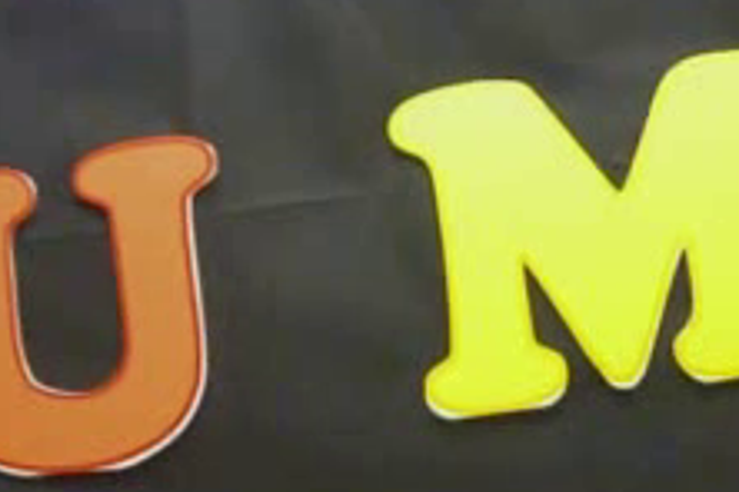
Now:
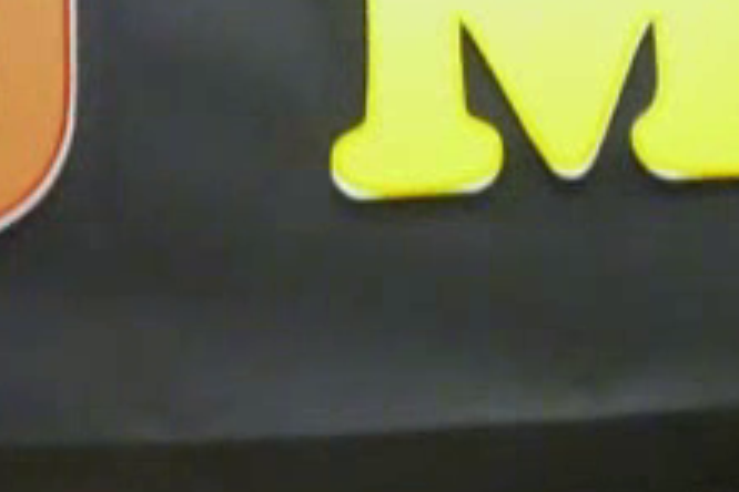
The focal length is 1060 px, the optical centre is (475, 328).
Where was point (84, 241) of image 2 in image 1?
[224, 462]
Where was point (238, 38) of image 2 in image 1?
[337, 287]
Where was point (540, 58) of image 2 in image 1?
[593, 288]
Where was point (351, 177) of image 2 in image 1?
[443, 402]
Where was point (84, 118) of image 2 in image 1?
[214, 360]
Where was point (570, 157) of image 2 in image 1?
[624, 372]
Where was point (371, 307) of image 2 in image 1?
out of view
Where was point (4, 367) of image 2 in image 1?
out of view
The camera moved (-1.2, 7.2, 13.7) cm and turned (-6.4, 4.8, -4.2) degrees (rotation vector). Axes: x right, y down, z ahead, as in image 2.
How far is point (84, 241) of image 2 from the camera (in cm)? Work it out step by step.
Same point in image 1: (224, 462)
Lens distortion: too large to triangulate
Depth by eye ≈ 62.9 cm
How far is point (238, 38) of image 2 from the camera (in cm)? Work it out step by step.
Same point in image 1: (337, 287)
Lens distortion: too large to triangulate
Depth by eye ≈ 62.3 cm
